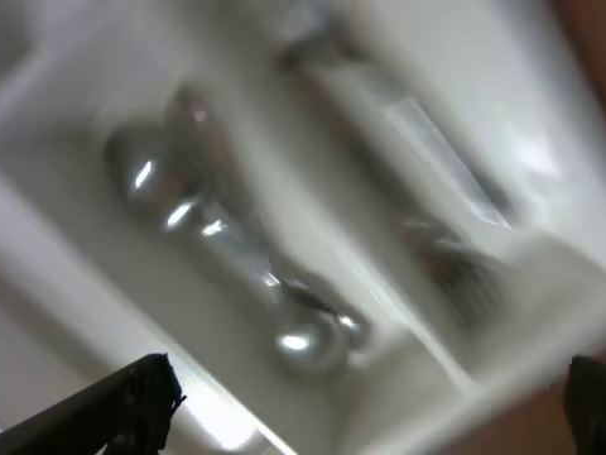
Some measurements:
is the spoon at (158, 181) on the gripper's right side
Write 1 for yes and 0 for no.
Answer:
0
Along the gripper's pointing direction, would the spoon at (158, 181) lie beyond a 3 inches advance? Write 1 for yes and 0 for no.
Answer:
1
